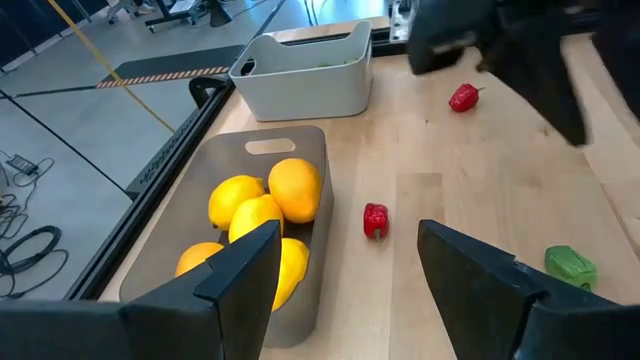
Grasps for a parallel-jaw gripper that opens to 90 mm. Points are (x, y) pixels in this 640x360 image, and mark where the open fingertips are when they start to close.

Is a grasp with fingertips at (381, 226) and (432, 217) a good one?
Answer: No

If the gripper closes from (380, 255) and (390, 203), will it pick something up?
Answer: Yes

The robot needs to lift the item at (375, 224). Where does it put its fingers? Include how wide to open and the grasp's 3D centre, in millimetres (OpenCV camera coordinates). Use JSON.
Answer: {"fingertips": [[355, 226], [401, 228]], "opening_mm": 44, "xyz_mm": [54, 43, 317]}

